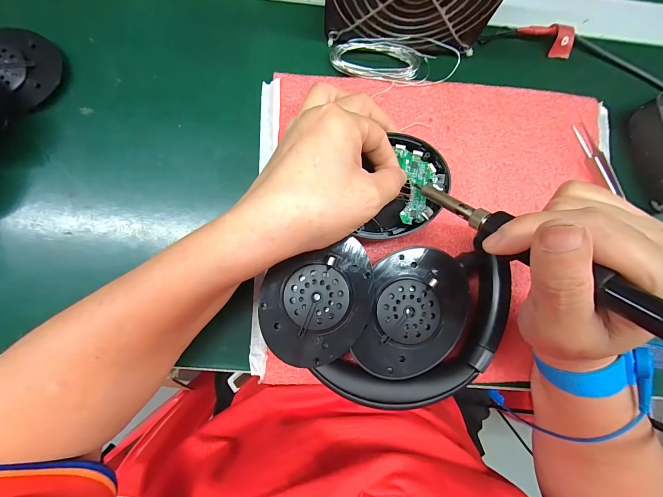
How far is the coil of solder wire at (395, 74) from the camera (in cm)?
24.0
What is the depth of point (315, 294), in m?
0.19
